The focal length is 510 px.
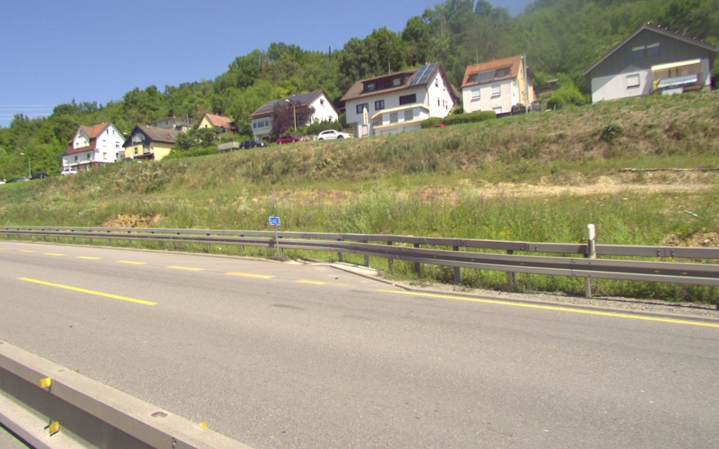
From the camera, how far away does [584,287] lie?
9.44 m

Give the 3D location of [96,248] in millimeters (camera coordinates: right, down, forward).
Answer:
(-12733, 1146, 23321)

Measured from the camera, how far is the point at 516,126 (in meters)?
42.7

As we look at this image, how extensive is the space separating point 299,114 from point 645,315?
71401 millimetres

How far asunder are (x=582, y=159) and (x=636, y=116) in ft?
17.2

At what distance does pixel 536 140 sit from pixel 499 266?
3302 cm

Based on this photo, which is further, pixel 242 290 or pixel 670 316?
pixel 242 290

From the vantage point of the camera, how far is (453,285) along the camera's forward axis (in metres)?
10.3

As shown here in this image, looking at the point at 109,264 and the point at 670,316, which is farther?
the point at 109,264

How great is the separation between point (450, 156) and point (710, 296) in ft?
116

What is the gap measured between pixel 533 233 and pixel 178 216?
20.5m

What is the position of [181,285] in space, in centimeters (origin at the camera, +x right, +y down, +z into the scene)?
(-389, 129, 1071)

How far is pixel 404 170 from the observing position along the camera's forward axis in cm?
4369

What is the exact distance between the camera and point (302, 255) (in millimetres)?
17236

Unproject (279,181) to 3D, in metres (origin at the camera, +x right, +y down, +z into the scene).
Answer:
(-7.82, -4.01, 48.48)

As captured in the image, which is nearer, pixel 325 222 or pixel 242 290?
pixel 242 290

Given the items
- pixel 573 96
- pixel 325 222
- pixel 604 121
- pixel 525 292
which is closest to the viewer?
pixel 525 292

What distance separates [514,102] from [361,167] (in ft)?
87.4

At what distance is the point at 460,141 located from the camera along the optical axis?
4315cm

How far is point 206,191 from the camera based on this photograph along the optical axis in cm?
5277

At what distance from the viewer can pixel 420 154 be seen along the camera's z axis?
145 feet

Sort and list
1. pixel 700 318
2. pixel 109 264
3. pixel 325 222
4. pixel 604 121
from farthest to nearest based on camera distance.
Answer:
pixel 604 121, pixel 325 222, pixel 109 264, pixel 700 318

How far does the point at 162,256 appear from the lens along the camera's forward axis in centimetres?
1878
